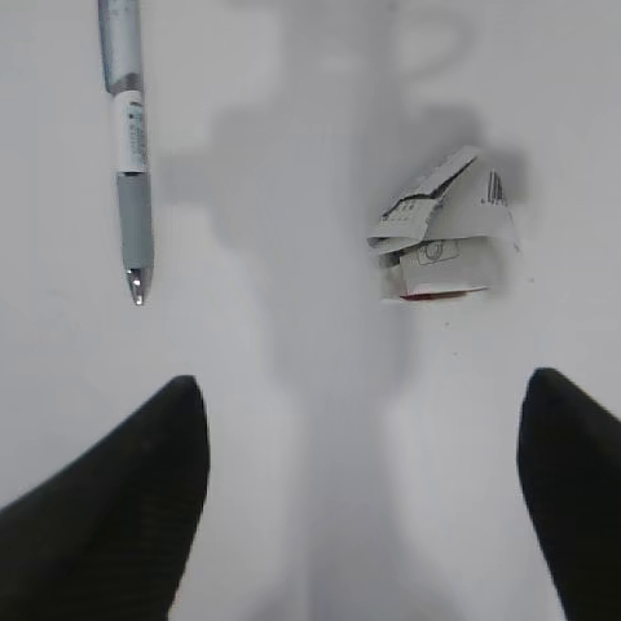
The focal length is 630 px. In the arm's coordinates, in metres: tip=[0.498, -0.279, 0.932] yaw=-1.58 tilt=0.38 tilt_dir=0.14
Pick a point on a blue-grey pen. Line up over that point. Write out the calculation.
Blue-grey pen: pixel (119, 26)
Spot straight below the gripper: (379, 330)
Gap right in the picture ≈ -0.102 m
Gap up in the picture ≈ 0.121 m
Picture right, in the arm's axes = (cos(yaw), sin(yaw)) = (cos(-1.58), sin(-1.58)) = (-0.009, -1.000)
Picture up, in the arm's axes = (-sin(yaw), cos(yaw)) = (1.000, -0.009)
Move = gap right × picture right + gap up × picture up = -0.102 × (-0.009, -1.000) + 0.121 × (1.000, -0.009) = (0.122, 0.101) m
Goal = tip + move = (0.498, -0.279) + (0.122, 0.101) = (0.620, -0.178) m
Distance to move = √(0.122² + 0.101²) = 0.158 m
Lined up already (within 0.02 m)? 0.158 ≥ 0.02, so no
